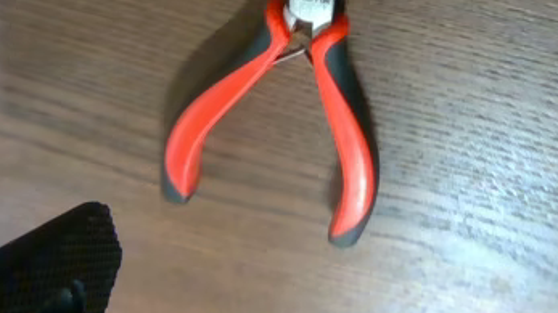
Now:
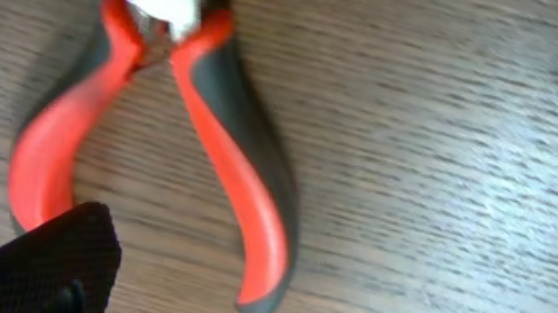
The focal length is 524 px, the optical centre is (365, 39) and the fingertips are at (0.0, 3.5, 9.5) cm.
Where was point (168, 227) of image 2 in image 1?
[272, 185]
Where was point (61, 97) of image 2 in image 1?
[217, 81]
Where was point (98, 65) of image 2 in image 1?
[253, 54]
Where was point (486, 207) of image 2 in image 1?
[511, 153]
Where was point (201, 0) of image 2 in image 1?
[333, 8]
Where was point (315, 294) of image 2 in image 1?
[381, 234]
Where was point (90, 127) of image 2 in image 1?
[234, 103]
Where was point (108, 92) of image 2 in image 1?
[257, 74]
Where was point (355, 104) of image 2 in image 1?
[424, 80]
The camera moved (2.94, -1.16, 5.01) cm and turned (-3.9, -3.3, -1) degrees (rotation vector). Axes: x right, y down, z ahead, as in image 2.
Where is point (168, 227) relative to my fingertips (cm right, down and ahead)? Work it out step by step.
Same point in image 1: (272, 185)
Lens distortion: small
Corrected for the turn = (272, 185) rotated by (3.9, 3.3, 1) degrees = (302, 145)
Shift in x = 302 - 168 = 134 px
Pixels from centre = 302 - 365 = -63 px
Depth = (focal length * move right - pixels from centre * move ahead) / shift = (524 * 2.94 - (-63) * 5.01) / 134 = (1540.56 - (-315.63)) / 134 = 1856.19 / 134 = 13.9 cm
Right of the camera = (x - centre x) * depth / focal length = (168 - 365) * 13.9 / 524 = -5.2 cm
Down from the camera = (y - centre y) * depth / focal length = (227 - 39) * 13.9 / 524 = 5.0 cm
Offset = (right, down, depth) - fingertips = (-5.2, 5.0, 13.9) - (0.0, 3.5, 9.5) = (-5.2, 1.5, 4.4) cm
Between the fingers? no
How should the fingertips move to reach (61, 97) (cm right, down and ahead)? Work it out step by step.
Same point in image 1: (217, 81)
Lens distortion: small
Corrected for the turn = (217, 81) rotated by (3.9, 3.3, 1) degrees = (249, 43)
Shift in x = 249 - 61 = 188 px
Pixels from centre = 249 - 365 = -116 px
Depth = (focal length * move right - pixels from centre * move ahead) / shift = (524 * 2.94 - (-116) * 5.01) / 188 = (1540.56 - (-581.16)) / 188 = 2121.72 / 188 = 11.3 cm
Right of the camera = (x - centre x) * depth / focal length = (61 - 365) * 11.3 / 524 = -6.6 cm
Down from the camera = (y - centre y) * depth / focal length = (97 - 39) * 11.3 / 524 = 1.3 cm
Offset = (right, down, depth) - fingertips = (-6.6, 1.3, 11.3) - (0.0, 3.5, 9.5) = (-6.6, -2.2, 1.8) cm
Between the fingers? no
